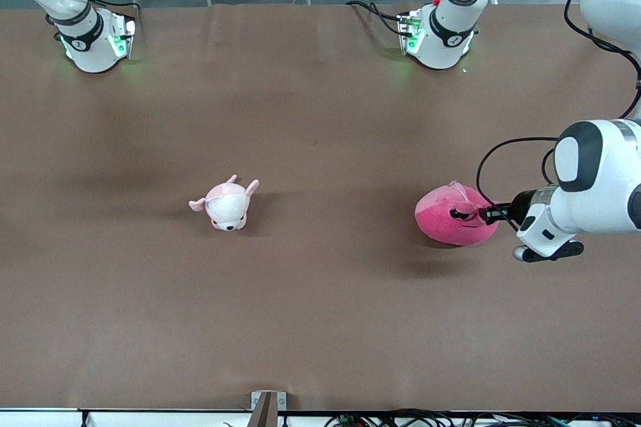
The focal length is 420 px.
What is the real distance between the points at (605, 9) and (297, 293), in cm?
78.8
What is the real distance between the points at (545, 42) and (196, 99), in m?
1.10
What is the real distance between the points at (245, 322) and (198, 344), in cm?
12.3
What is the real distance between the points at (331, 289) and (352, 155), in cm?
38.2
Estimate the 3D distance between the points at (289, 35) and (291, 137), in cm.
35.4
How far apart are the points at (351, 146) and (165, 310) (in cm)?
66.9
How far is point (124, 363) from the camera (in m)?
1.00
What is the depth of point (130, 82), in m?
1.28
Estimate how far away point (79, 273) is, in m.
1.08
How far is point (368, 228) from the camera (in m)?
1.11
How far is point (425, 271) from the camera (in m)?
1.06
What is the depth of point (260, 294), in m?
1.05
